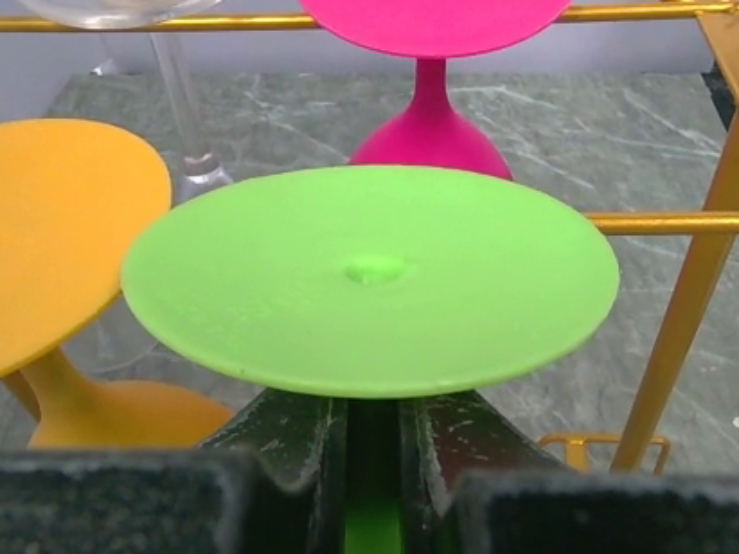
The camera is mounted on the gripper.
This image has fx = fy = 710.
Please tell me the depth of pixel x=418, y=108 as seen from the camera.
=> 0.222 m
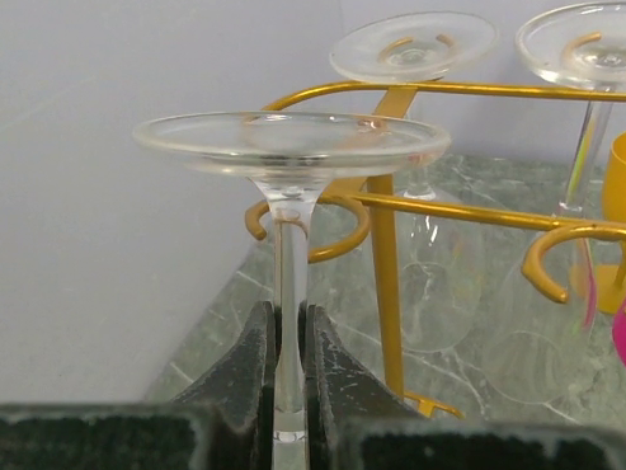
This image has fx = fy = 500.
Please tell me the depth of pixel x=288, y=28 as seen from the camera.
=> 0.647 m
